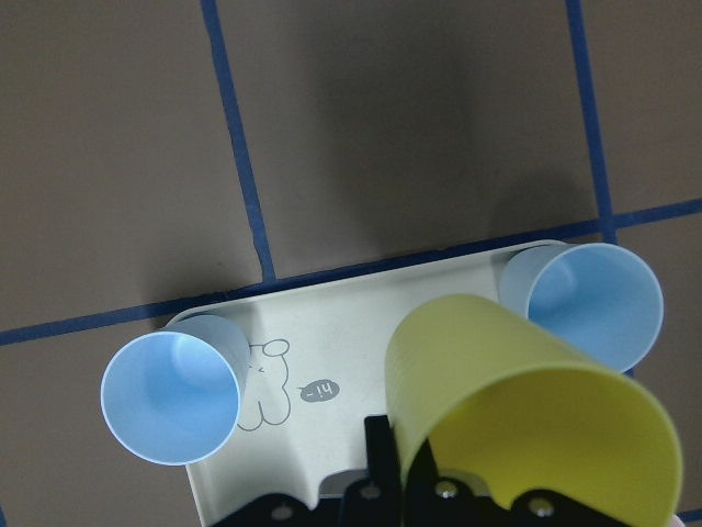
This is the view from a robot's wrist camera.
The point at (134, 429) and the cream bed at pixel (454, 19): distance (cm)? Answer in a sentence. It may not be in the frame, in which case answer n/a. n/a
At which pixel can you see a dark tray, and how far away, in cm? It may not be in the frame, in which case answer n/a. n/a
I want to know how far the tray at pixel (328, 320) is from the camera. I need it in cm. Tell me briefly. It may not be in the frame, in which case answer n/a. 35.4cm.
